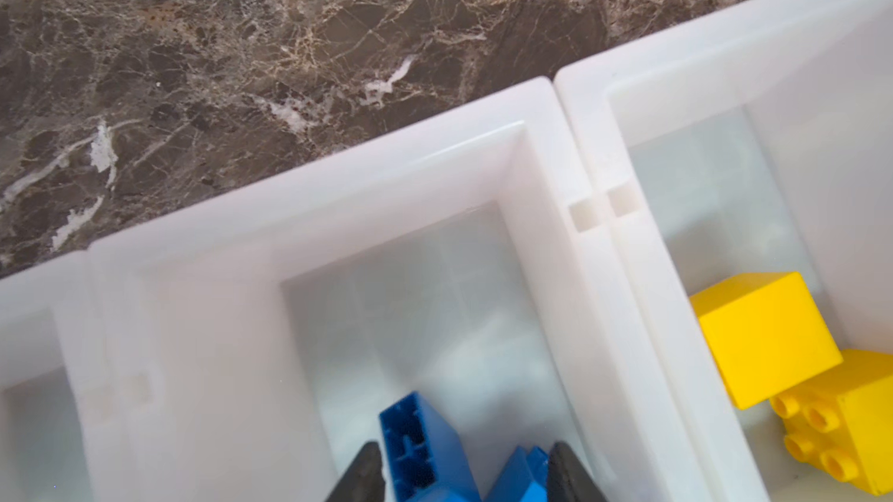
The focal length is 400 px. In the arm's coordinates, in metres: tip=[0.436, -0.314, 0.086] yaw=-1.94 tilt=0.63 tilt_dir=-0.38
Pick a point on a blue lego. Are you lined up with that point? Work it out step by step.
Blue lego: pixel (432, 481)
Going straight down, the gripper lands at: (458, 399)
Offset right in the picture ≈ -0.009 m
Offset up in the picture ≈ -0.018 m
Picture right, in the arm's axes = (cos(yaw), sin(yaw)) = (cos(-1.94), sin(-1.94)) = (-0.361, -0.933)
Picture up, in the arm's axes = (-sin(yaw), cos(yaw)) = (0.933, -0.361)
Move = offset right · picture right + offset up · picture up = -0.009 · (-0.361, -0.933) + (-0.018) · (0.933, -0.361) = (-0.014, 0.015) m
Target = tip + move = (0.436, -0.314) + (-0.014, 0.015) = (0.422, -0.299) m
Distance to move = √((-0.014)² + 0.015²) = 0.021 m
Lined up (within 0.02 m)? 0.021 ≥ 0.02, so no
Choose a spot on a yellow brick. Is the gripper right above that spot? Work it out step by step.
Yellow brick: pixel (873, 422)
Going straight down, the gripper lands at: (458, 399)
Offset right in the picture ≈ 0.140 m
Offset up in the picture ≈ -0.002 m
Picture right, in the arm's axes = (cos(yaw), sin(yaw)) = (cos(-1.94), sin(-1.94)) = (-0.361, -0.933)
Picture up, in the arm's axes = (-sin(yaw), cos(yaw)) = (0.933, -0.361)
Move = offset right · picture right + offset up · picture up = 0.140 · (-0.361, -0.933) + (-0.002) · (0.933, -0.361) = (-0.052, -0.130) m
Target = tip + move = (0.436, -0.314) + (-0.052, -0.130) = (0.384, -0.444) m
Distance to move = √((-0.052)² + (-0.130)²) = 0.140 m
Lined up (within 0.02 m)? 0.140 ≥ 0.02, so no
